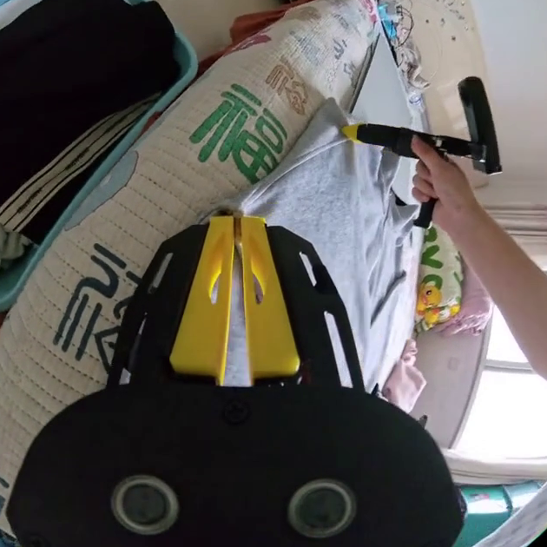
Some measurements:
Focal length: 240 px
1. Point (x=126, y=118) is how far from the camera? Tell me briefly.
Roughly 29.6 centimeters from the viewpoint.
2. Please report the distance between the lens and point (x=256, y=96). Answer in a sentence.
It's 21.5 centimeters away.
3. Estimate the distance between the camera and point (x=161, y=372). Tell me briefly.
Somewhere near 6.1 centimeters.
